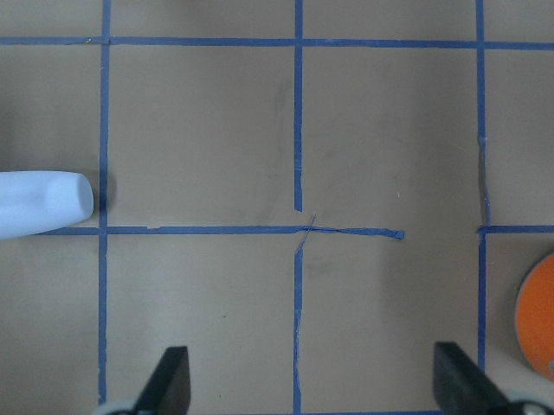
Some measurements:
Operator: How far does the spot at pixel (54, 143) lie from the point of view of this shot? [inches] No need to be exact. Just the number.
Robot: 20
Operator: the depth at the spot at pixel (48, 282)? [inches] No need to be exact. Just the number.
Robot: 20
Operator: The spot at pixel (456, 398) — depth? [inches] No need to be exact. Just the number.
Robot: 5
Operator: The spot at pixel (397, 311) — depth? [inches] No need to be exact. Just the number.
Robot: 20
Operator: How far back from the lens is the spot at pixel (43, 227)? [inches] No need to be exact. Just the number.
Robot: 18
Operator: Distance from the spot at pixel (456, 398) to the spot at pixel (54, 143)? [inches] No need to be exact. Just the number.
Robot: 21
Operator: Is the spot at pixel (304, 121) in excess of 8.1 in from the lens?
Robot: Yes.
